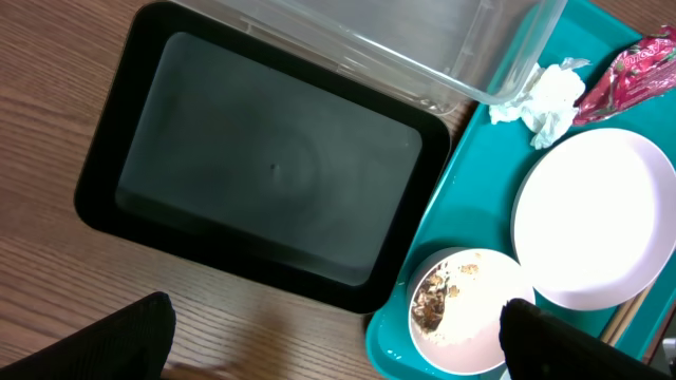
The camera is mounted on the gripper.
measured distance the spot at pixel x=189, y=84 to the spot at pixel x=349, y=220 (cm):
19
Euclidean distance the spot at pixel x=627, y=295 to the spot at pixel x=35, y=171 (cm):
58
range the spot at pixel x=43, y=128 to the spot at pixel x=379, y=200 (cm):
30
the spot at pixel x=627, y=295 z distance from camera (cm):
36
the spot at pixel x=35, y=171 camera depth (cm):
29
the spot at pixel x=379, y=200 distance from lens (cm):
33
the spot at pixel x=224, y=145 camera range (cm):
31
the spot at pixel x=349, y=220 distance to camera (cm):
33
